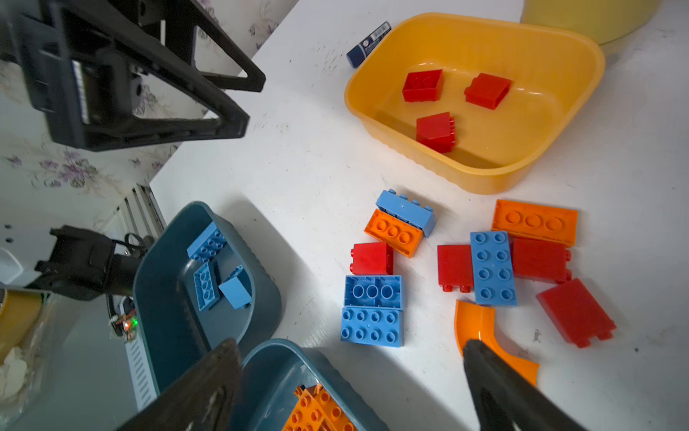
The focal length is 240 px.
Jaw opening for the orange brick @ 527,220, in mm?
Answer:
Roughly 32 mm.
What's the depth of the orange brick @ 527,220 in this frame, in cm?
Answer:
Roughly 23.4 cm.
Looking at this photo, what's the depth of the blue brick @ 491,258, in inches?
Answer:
Roughly 8.9 in.
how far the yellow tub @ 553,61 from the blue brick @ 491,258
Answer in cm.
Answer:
Roughly 19.9 cm.
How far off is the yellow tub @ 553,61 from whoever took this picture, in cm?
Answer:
Roughly 24.5 cm.
